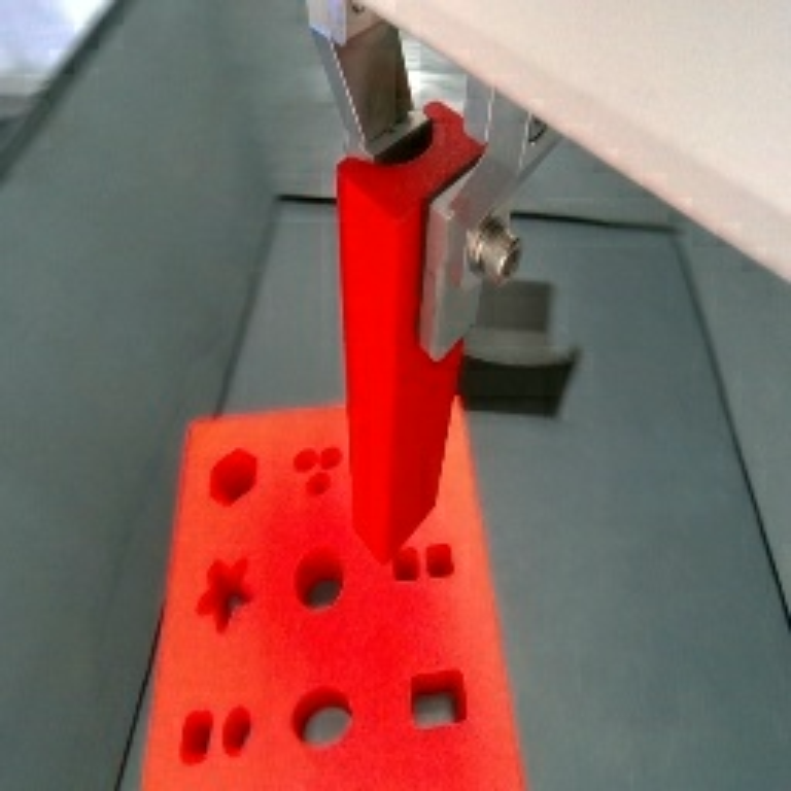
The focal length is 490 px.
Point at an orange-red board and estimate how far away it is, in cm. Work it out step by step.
Location: (251, 650)
Edges: (168, 599), (492, 599)
Apparent span = 492 - 168 = 324 px
Physical span: about 22.9 cm
Distance from the camera = focal length * physical span / apparent span = 490 * 22.9 / 324 = 34.6 cm
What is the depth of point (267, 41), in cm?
59.3
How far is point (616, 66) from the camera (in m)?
0.062
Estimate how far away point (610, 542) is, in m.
0.413
